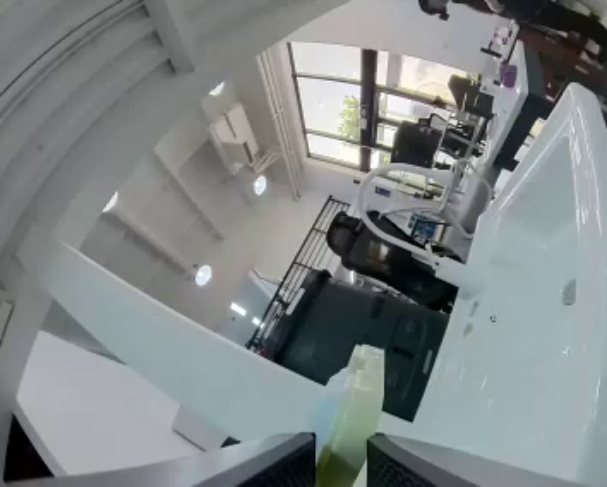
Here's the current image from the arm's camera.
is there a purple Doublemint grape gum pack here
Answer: Nope
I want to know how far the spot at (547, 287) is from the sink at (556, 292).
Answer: Just about 1.1 in.
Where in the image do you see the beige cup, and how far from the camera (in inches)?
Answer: No beige cup in view, so I can't say.
